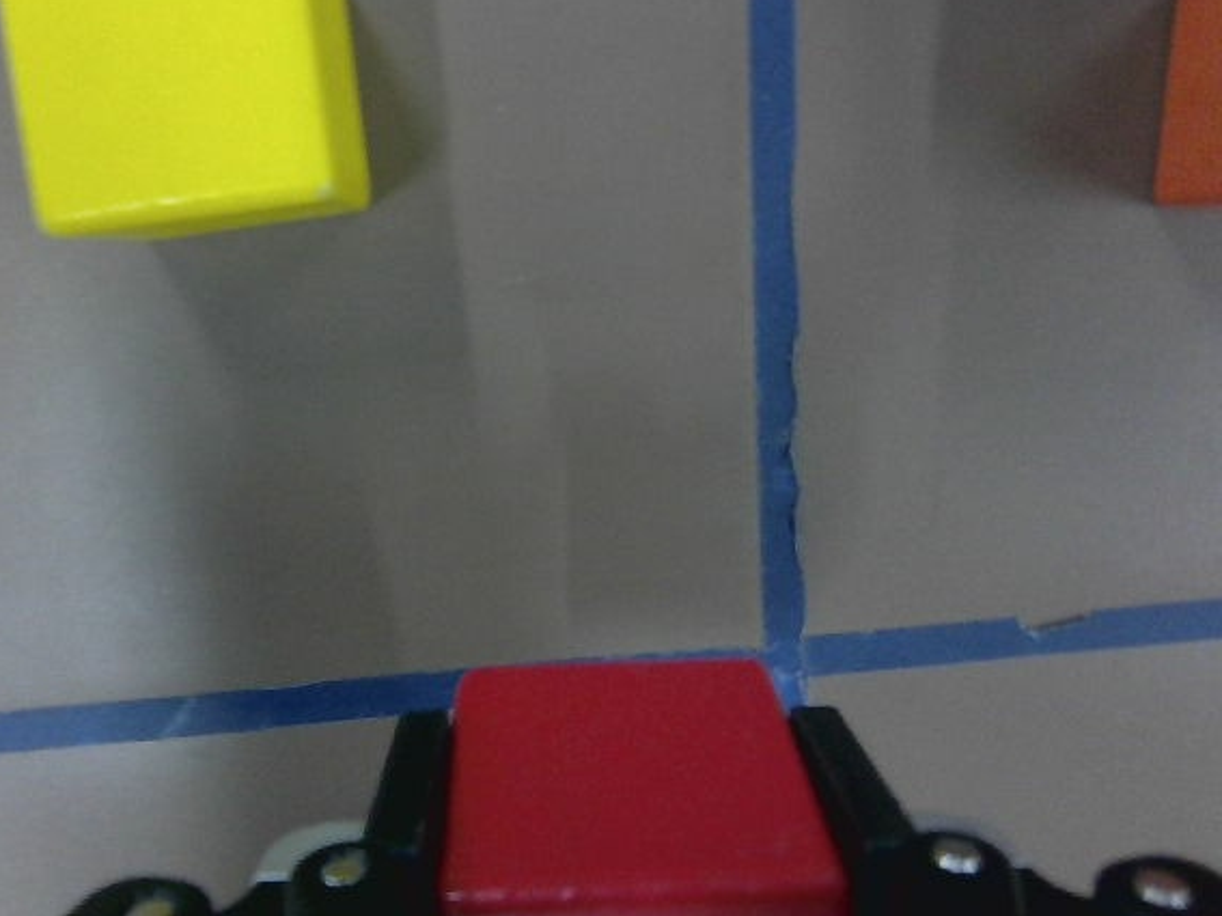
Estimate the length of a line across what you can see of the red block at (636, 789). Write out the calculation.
True size: about 4.8 cm
Edge pixels: (451, 789), (811, 789)
Apparent size = 811 - 451 = 360 px
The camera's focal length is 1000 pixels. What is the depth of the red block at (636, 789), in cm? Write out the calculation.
Depth = focal length * true size / apparent size = 1000 * 4.8 / 360 = 13.3 cm
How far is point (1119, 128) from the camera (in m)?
0.193
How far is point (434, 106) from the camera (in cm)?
19.0
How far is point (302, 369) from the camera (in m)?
0.198
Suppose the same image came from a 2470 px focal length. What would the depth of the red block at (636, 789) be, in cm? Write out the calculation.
Depth = focal length * true size / apparent size = 2470 * 4.8 / 360 = 32.9 cm
